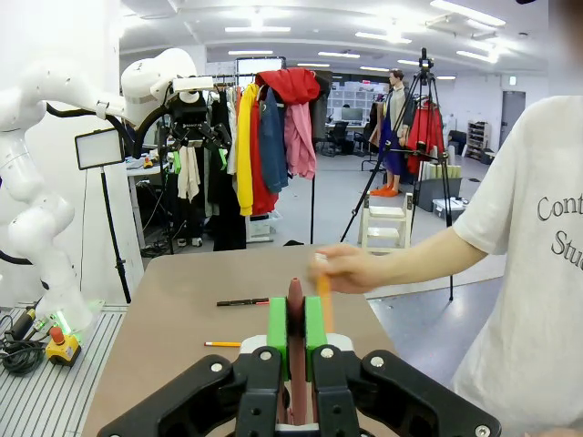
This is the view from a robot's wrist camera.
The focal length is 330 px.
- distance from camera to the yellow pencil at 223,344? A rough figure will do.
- Somewhere near 65 centimetres.
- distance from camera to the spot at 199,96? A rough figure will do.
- Somewhere near 60 centimetres.
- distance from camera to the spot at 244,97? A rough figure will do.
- Somewhere near 183 centimetres.
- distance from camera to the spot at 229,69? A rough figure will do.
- Somewhere near 554 centimetres.
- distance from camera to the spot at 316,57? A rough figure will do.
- Somewhere near 550 centimetres.
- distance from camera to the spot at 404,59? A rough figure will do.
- Somewhere near 546 centimetres.
